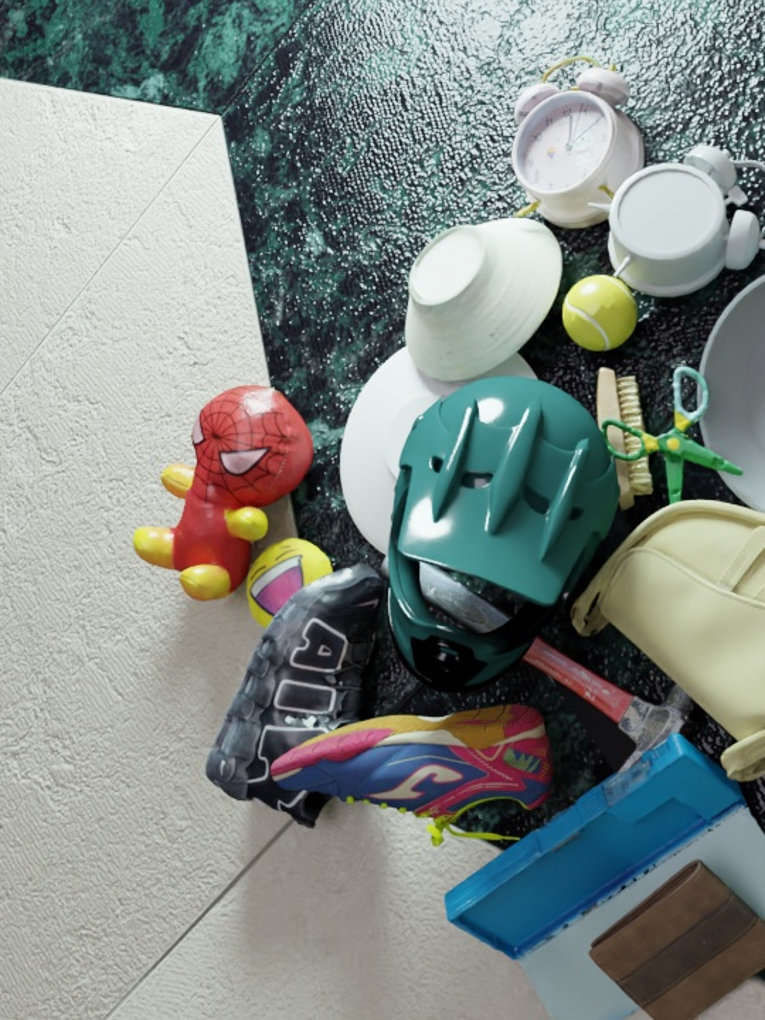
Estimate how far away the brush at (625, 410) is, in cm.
111.2
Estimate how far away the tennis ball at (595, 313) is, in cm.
113.5
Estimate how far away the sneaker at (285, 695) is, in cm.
118.1
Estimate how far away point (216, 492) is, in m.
1.232
